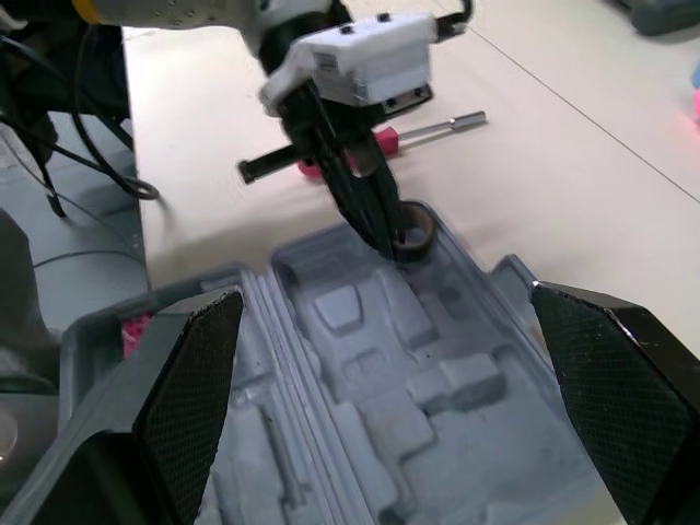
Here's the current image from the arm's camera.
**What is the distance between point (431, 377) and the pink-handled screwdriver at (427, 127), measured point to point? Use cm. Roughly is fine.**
24 cm

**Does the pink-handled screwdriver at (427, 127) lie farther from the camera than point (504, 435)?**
yes

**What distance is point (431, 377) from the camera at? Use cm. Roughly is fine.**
23 cm

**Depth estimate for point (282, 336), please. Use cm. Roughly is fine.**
24 cm

